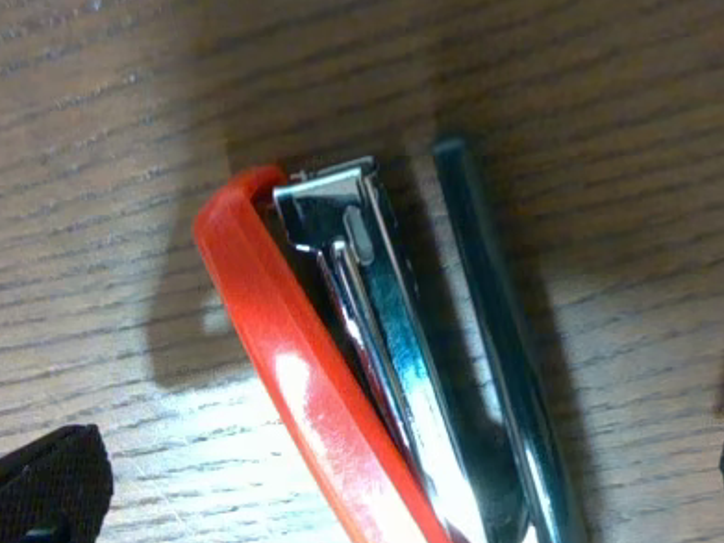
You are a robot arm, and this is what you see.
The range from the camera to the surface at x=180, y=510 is 0.127 m.
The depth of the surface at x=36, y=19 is 0.094 m.
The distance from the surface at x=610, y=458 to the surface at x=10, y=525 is 0.092 m.
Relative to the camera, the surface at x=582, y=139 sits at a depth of 0.088 m.
